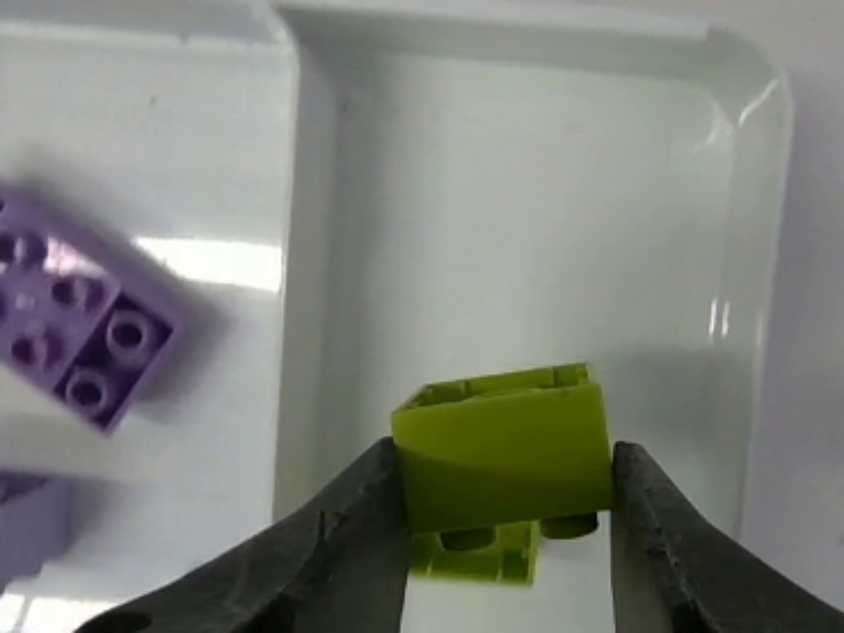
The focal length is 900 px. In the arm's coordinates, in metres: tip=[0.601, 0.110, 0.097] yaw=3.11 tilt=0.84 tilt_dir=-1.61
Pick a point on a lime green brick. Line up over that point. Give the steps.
Lime green brick: pixel (504, 421)
Where the gripper would land: (509, 463)
Offset right in the image ~ 0.000 m
Offset up in the image ~ 0.009 m
Image right, in the arm's axes = (cos(yaw), sin(yaw)) = (cos(3.11), sin(3.11)) = (-1.000, 0.032)
Image up, in the arm's axes = (-sin(yaw), cos(yaw)) = (-0.032, -1.000)
Move = offset right * image right + offset up * image up = 0.000 * (-1.000, 0.032) + 0.009 * (-0.032, -1.000) = (0.000, -0.009) m
Goal = tip + move = (0.601, 0.110) + (0.000, -0.009) = (0.601, 0.101) m
Distance to move = sqrt(0.000**2 + (-0.009)**2) = 0.009 m
Lined up before the move (within 0.02 m)? 0.009 < 0.02, so yes
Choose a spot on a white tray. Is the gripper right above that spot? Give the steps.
White tray: pixel (765, 151)
Where the gripper would land: (509, 463)
Offset right in the image ~ 0.053 m
Offset up in the image ~ 0.060 m
Image right, in the arm's axes = (cos(yaw), sin(yaw)) = (cos(3.11), sin(3.11)) = (-1.000, 0.032)
Image up, in the arm's axes = (-sin(yaw), cos(yaw)) = (-0.032, -1.000)
Move = offset right * image right + offset up * image up = 0.053 * (-1.000, 0.032) + 0.060 * (-0.032, -1.000) = (-0.055, -0.058) m
Goal = tip + move = (0.601, 0.110) + (-0.055, -0.058) = (0.546, 0.052) m
Distance to move = sqrt((-0.055)**2 + (-0.058)**2) = 0.080 m
Lined up (within 0.02 m)? 0.080 >= 0.02, so no
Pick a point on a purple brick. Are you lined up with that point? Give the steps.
Purple brick: pixel (33, 293)
Where the gripper would land: (509, 463)
Offset right in the image ~ -0.108 m
Offset up in the image ~ 0.030 m
Image right, in the arm's axes = (cos(yaw), sin(yaw)) = (cos(3.11), sin(3.11)) = (-1.000, 0.032)
Image up, in the arm's axes = (-sin(yaw), cos(yaw)) = (-0.032, -1.000)
Move = offset right * image right + offset up * image up = -0.108 * (-1.000, 0.032) + 0.030 * (-0.032, -1.000) = (0.107, -0.033) m
Goal = tip + move = (0.601, 0.110) + (0.107, -0.033) = (0.708, 0.077) m
Distance to move = sqrt(0.107**2 + (-0.033)**2) = 0.112 m
Lined up (within 0.02 m)? 0.112 >= 0.02, so no
